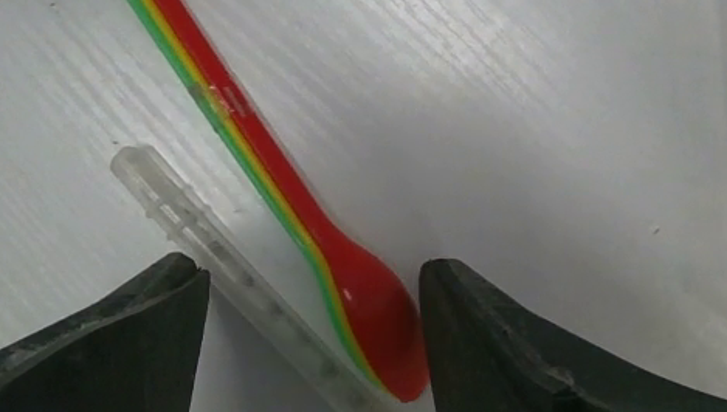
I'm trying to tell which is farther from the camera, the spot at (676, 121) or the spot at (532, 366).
Probably the spot at (676, 121).

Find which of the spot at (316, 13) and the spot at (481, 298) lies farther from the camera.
That's the spot at (316, 13).

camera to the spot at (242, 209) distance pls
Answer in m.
That's 0.154m.

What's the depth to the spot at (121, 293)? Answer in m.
Maybe 0.116m.

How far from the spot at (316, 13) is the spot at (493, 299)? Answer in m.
~0.075m

